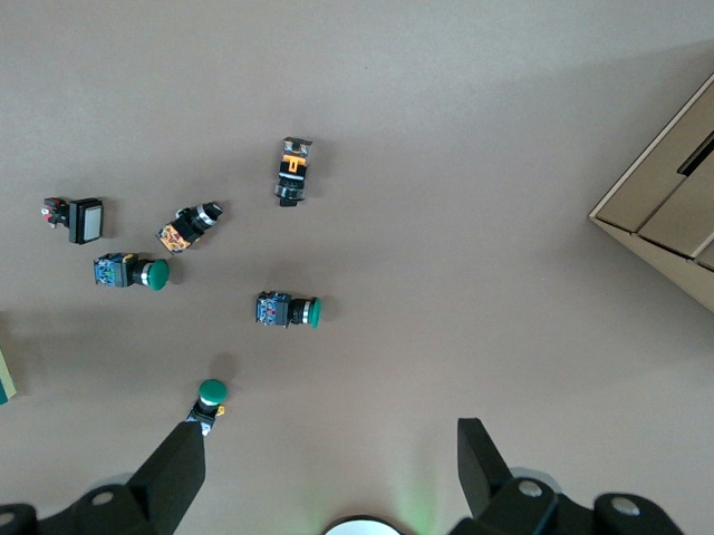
| viewer distance to the green push-buttons | 541 millimetres. |
| width across the green push-buttons | 40 millimetres. |
| object length the green push-buttons | 82 millimetres. |
